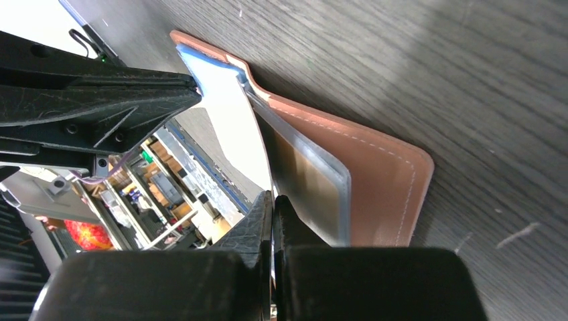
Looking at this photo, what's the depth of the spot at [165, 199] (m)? It's roughly 3.952 m from the lens.
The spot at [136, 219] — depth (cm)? Looks like 387.7 cm.
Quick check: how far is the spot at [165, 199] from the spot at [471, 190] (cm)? Roughly 423.2 cm in a straight line.
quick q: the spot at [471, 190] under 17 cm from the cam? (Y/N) Y
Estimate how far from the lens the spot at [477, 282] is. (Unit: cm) 9.3 cm or so.
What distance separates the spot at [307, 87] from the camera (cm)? Roughly 9.8 cm from the viewpoint.
